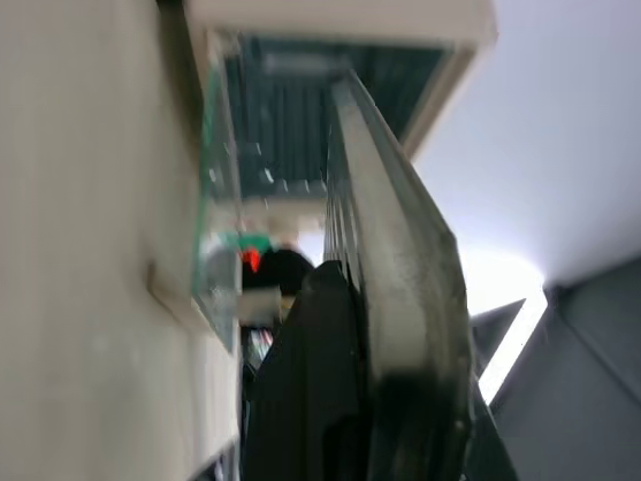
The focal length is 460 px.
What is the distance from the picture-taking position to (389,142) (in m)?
0.077

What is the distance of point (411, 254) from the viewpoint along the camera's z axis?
0.201 feet

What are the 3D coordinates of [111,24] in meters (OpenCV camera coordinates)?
(-0.081, -0.083, 0.173)

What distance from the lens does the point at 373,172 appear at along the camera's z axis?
0.072 meters

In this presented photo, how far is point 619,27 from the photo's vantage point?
2.594 feet

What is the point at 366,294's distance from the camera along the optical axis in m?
0.061

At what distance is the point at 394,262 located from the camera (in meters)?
0.061

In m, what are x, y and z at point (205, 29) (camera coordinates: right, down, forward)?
(-0.062, -0.114, 0.243)

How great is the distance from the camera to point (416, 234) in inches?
2.46

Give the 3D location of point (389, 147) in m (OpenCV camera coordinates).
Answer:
(0.011, -0.015, 0.076)

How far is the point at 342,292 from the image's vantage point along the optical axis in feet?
0.237

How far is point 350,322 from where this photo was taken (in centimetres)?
6.8
